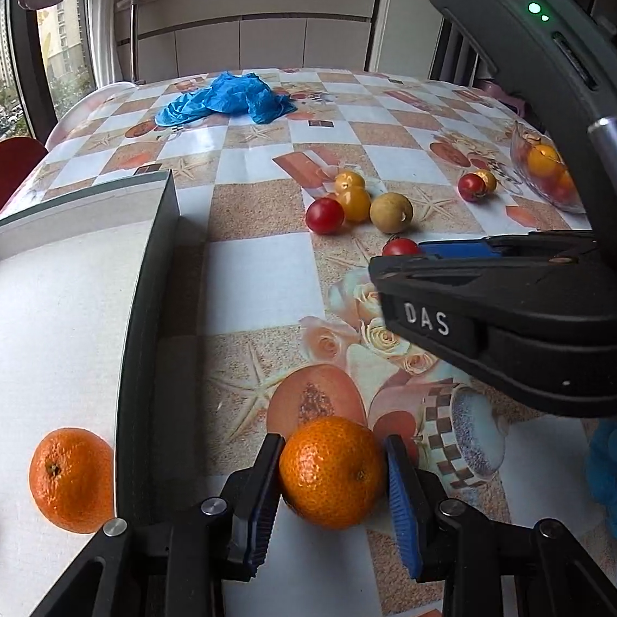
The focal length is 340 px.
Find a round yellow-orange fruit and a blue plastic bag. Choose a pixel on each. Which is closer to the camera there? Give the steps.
Round yellow-orange fruit: pixel (331, 463), depth ≈ 9.4 cm
Blue plastic bag: pixel (229, 95), depth ≈ 27.0 cm
Compare the depths: 9.4 < 27.0
Closer to the camera: round yellow-orange fruit
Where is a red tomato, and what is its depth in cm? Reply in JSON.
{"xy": [325, 216], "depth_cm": 17.8}
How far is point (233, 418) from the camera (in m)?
0.132
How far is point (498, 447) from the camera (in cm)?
13.7
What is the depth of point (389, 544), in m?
0.114
